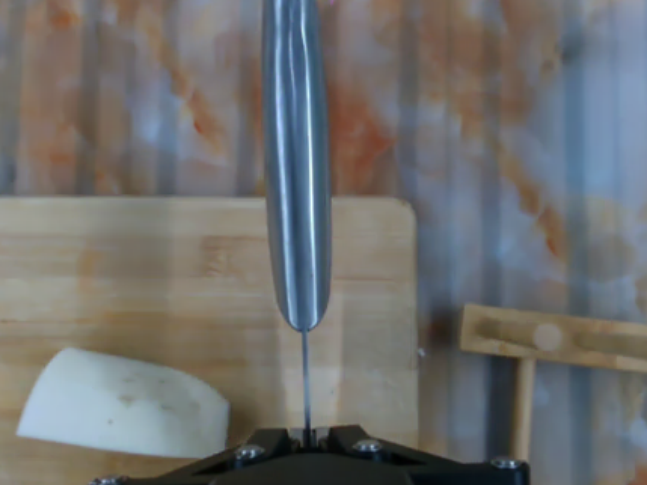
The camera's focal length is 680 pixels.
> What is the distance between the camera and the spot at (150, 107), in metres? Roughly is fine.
0.34m
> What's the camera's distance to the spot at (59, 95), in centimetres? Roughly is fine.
35cm
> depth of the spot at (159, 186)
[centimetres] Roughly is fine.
34cm
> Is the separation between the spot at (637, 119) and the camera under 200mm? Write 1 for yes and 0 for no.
0
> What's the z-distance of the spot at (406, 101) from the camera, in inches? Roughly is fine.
13in
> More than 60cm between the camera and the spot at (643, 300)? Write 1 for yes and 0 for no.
0
